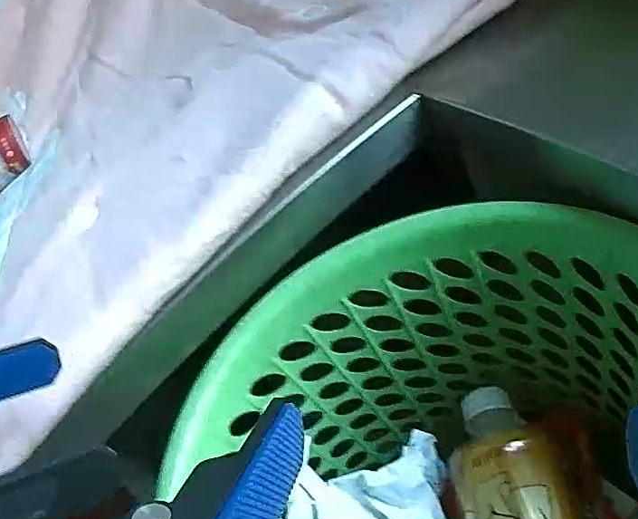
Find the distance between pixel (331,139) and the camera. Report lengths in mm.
285
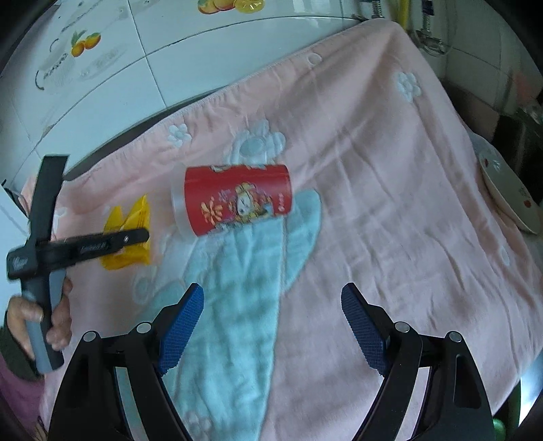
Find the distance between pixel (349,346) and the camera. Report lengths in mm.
142
